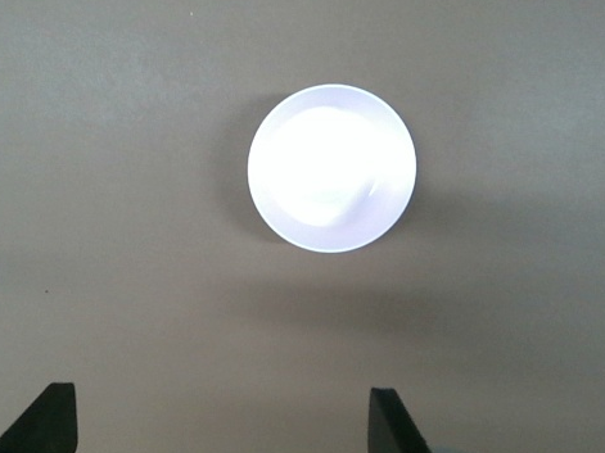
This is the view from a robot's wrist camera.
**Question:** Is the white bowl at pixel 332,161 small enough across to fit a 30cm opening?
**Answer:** Yes.

